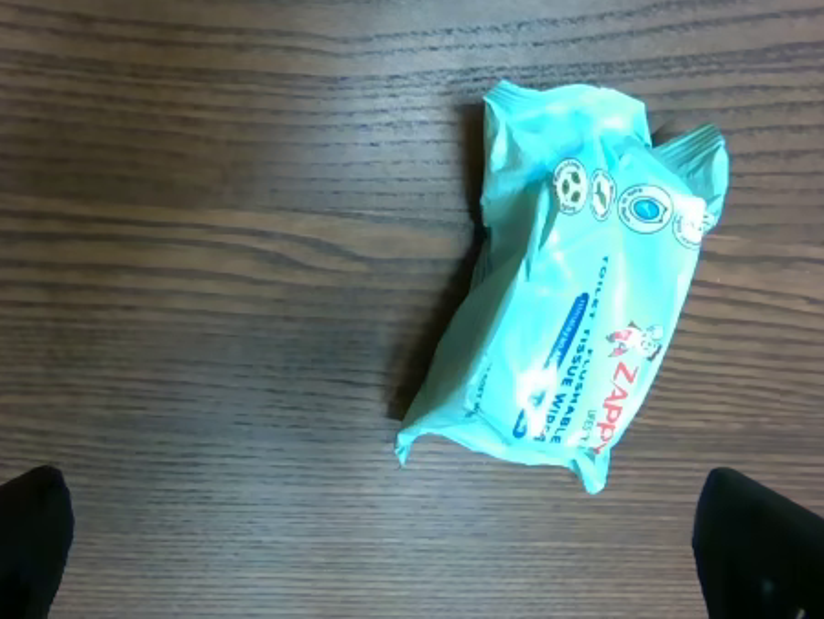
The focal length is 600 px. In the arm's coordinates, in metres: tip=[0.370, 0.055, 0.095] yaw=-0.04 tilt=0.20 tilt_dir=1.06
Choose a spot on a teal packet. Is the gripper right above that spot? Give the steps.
Teal packet: pixel (603, 206)
Where the gripper would land: (340, 305)
Error right in the picture ≈ 0.069 m
Error up in the picture ≈ 0.038 m
Picture right, in the arm's axes = (cos(yaw), sin(yaw)) = (cos(-0.04), sin(-0.04)) = (0.999, -0.040)
Picture up, in the arm's axes = (-sin(yaw), cos(yaw)) = (0.040, 0.999)
Move = error right × picture right + error up × picture up = 0.069 × (0.999, -0.040) + 0.038 × (0.040, 0.999) = (0.070, 0.035) m
Target = tip + move = (0.370, 0.055) + (0.070, 0.035) = (0.440, 0.090) m
Length of the move = √(0.070² + 0.035²) = 0.078 m
Lined up (within 0.02 m)? 0.078 ≥ 0.02, so no
